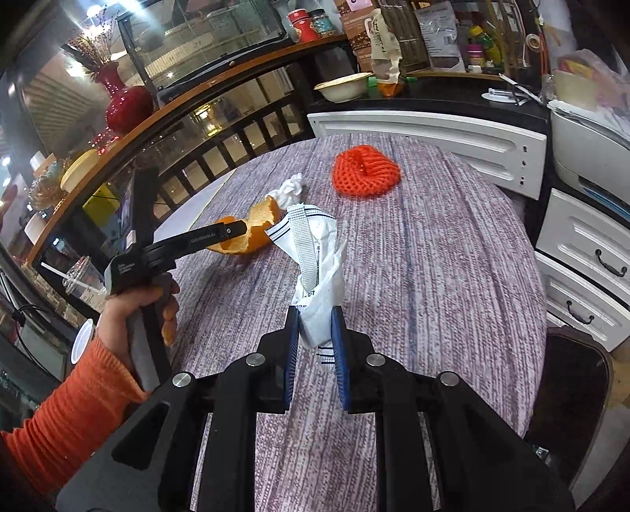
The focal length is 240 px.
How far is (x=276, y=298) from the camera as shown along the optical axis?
9.56 inches

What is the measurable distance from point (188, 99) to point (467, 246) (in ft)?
2.651

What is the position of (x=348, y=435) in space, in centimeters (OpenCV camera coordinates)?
(2.2, 12.2, 13.0)

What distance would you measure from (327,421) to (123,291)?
0.641ft

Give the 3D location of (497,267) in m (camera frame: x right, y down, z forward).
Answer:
(0.158, 0.011, 0.168)

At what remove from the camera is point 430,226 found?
9.09 inches

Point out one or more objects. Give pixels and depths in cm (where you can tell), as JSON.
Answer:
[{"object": "grey strap", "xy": [304, 246], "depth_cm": 12.6}, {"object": "white cabinet", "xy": [433, 133], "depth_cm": 47.1}, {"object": "printer", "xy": [591, 157]}]

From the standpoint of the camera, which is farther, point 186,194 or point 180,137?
point 186,194

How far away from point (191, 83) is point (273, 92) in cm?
80.5

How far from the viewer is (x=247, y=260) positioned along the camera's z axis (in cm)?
30.7

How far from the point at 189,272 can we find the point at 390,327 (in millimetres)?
307

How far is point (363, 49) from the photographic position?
65.1 centimetres

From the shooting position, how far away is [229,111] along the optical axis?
117.8 cm

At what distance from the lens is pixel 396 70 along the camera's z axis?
455mm

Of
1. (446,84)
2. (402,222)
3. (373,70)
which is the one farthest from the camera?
(373,70)

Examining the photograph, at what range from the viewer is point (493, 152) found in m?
0.372

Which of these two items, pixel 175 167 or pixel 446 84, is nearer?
pixel 446 84

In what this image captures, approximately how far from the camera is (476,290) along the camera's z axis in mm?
165
